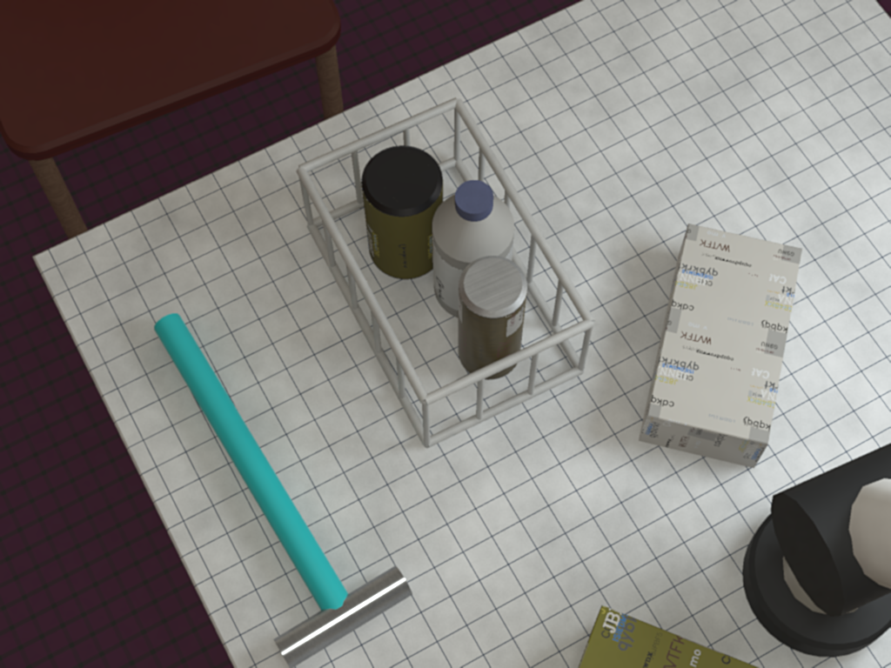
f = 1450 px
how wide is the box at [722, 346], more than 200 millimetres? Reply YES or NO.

NO.

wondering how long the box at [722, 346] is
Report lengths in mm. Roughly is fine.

188 millimetres.

